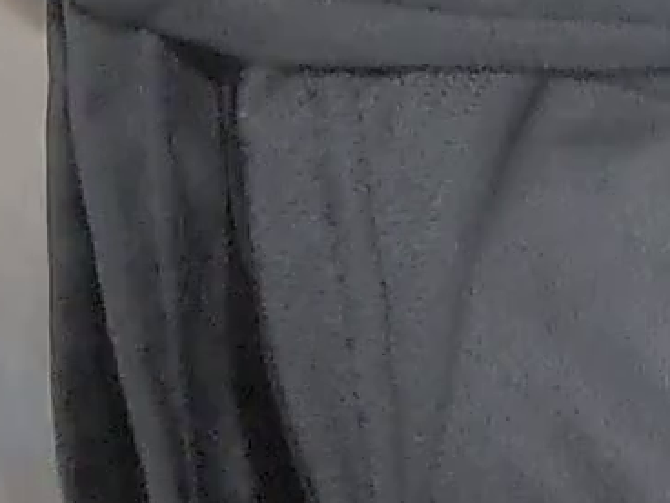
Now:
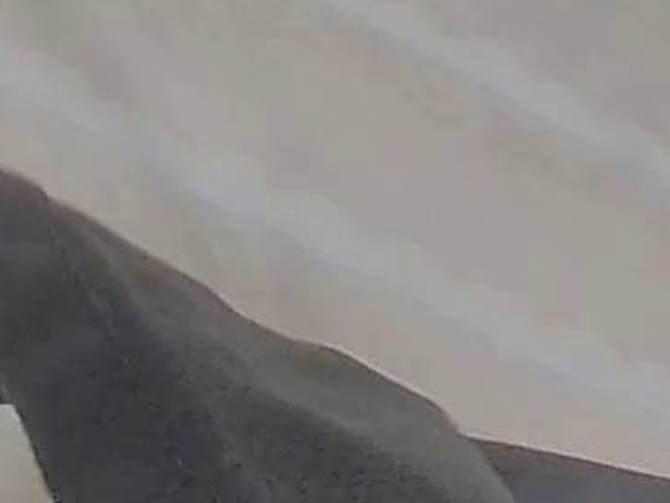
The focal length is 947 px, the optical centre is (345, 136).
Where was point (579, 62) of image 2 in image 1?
out of view
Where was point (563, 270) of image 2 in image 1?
out of view
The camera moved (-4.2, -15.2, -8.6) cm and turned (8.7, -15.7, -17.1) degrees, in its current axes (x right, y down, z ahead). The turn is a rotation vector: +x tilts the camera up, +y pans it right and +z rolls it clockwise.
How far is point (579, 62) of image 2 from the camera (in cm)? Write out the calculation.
Same point in image 1: out of view, so can't triangulate
Depth by eye ≈ 32.0 cm
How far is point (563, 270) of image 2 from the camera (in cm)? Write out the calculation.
Same point in image 1: out of view, so can't triangulate
Depth by eye ≈ 28.5 cm
